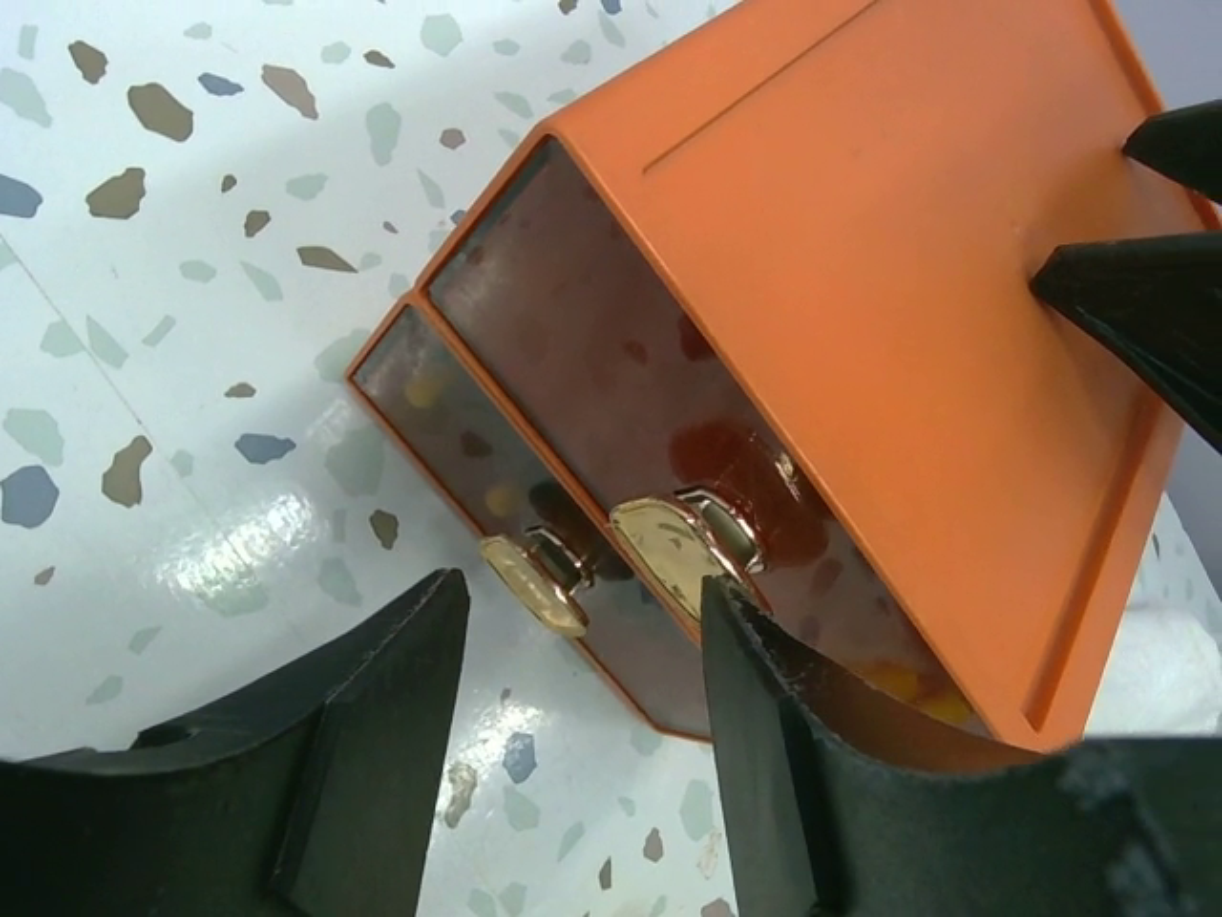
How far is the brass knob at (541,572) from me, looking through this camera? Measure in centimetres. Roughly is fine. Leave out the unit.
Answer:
21
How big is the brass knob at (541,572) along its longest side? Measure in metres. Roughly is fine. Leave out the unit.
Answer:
0.03
